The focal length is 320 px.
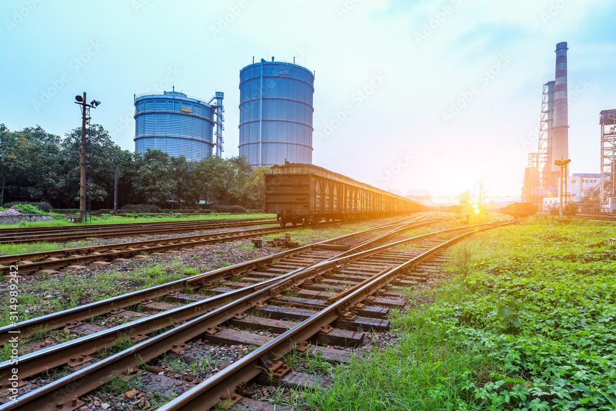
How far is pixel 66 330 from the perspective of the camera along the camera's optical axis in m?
3.46

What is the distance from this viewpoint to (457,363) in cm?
273

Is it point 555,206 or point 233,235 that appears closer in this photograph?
point 233,235

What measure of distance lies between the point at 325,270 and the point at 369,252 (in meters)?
2.63

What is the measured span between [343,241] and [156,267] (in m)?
6.43

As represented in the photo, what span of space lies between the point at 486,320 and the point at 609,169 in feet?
311

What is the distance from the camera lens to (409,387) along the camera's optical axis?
241 cm

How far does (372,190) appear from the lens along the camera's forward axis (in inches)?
1145

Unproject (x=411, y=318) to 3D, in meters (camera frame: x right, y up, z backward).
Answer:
(1.25, -1.36, -3.81)

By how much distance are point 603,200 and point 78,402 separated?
273 ft

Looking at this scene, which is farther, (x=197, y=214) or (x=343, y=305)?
(x=197, y=214)

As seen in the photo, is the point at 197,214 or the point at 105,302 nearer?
the point at 105,302

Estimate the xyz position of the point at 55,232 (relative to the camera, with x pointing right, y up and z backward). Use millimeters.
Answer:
(-9763, -1046, -12195)

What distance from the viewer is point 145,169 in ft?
141

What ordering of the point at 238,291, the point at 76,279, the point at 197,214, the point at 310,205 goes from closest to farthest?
the point at 238,291 → the point at 76,279 → the point at 310,205 → the point at 197,214

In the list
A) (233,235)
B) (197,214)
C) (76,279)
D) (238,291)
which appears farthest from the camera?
(197,214)

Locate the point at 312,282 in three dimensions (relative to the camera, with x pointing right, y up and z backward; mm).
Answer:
(83, -1378, -5652)

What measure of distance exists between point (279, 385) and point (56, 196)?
49812 millimetres

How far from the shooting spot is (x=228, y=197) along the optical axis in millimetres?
53500

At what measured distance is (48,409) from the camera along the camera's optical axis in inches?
83.9

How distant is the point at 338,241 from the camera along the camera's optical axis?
1101 cm

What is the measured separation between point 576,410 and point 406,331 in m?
1.67

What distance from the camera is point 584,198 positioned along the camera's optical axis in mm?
72938
